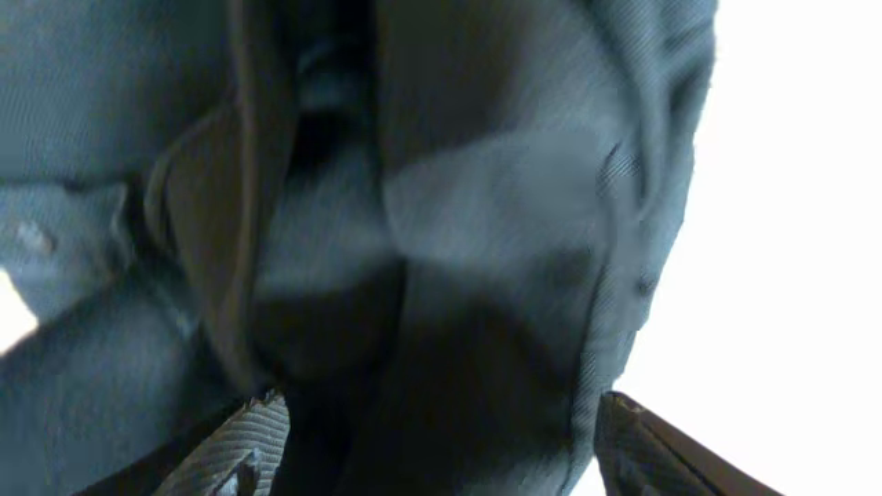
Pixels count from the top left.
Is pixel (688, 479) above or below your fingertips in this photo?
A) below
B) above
A)
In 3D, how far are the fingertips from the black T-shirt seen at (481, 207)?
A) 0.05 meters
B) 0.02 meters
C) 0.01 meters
A)
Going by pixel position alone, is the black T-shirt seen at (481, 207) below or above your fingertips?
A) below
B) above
B)
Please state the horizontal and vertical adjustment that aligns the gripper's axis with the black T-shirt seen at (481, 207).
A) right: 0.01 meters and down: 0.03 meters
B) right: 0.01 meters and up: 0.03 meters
B)
